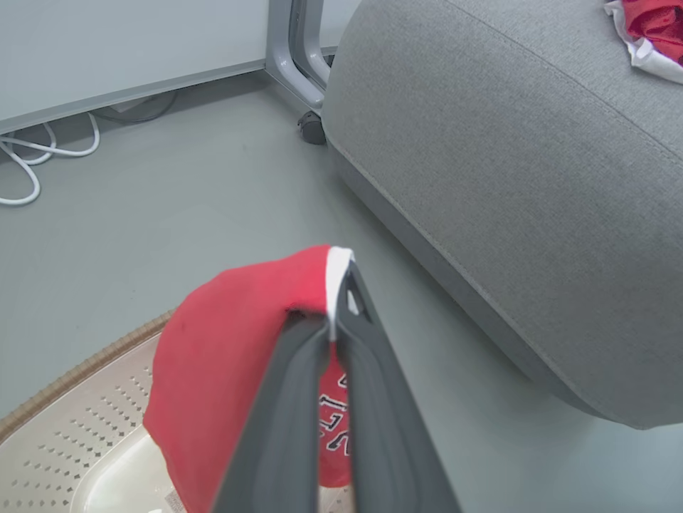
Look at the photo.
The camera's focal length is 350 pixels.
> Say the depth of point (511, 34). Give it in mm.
299
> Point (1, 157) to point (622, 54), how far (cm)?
80
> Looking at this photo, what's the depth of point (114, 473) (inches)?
13
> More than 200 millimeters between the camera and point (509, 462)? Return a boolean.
true
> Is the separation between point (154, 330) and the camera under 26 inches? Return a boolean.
true
